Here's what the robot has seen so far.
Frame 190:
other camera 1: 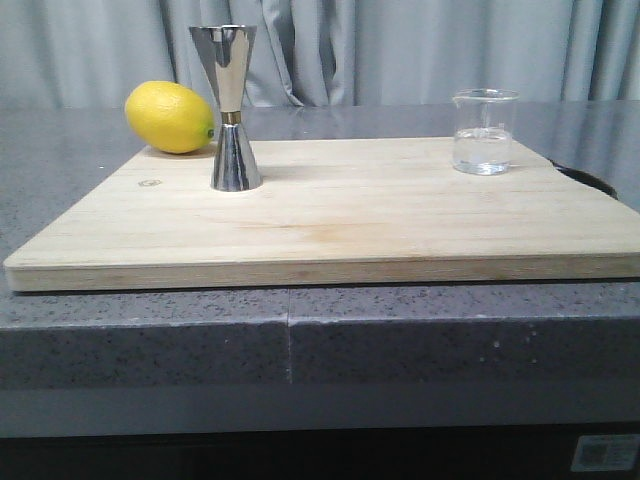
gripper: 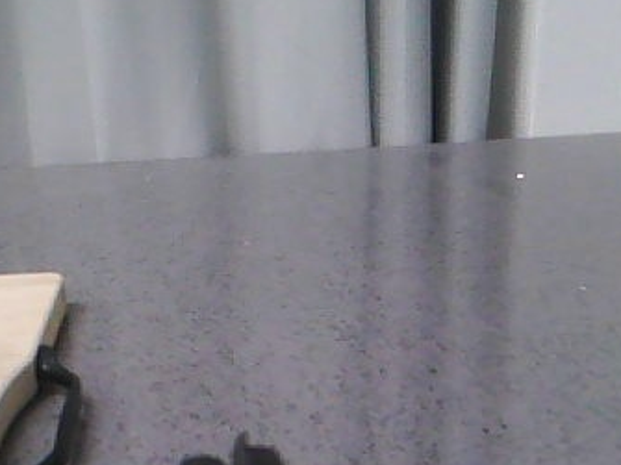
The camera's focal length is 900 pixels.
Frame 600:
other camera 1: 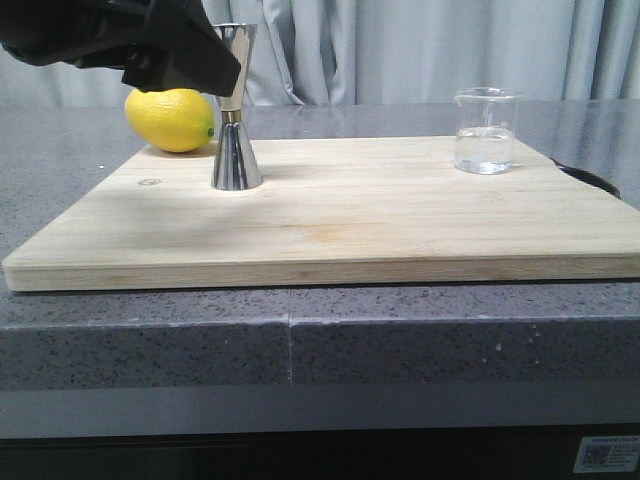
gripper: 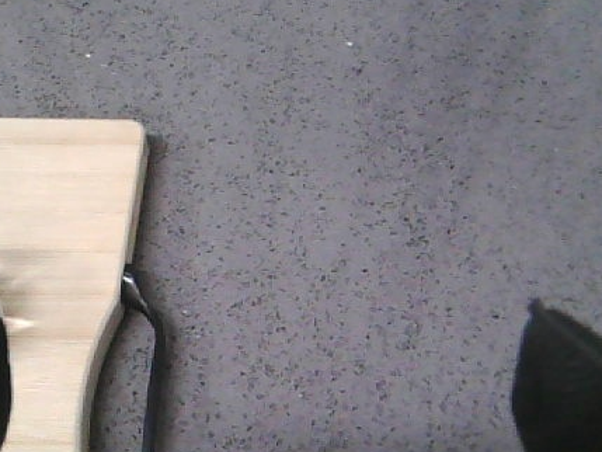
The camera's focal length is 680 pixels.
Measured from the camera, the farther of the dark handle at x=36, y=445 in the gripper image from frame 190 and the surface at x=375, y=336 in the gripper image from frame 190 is the surface at x=375, y=336 in the gripper image from frame 190.
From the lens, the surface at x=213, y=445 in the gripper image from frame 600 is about 10.8 in away.
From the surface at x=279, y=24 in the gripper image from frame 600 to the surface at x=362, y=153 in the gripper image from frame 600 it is 4.3 in.
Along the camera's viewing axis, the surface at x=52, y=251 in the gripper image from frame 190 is 21.3 in out.
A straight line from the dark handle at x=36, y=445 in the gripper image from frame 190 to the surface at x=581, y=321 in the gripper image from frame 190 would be 9.7 in long.
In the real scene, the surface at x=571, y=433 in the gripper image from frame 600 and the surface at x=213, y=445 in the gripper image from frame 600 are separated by 8.0 in, point to point.
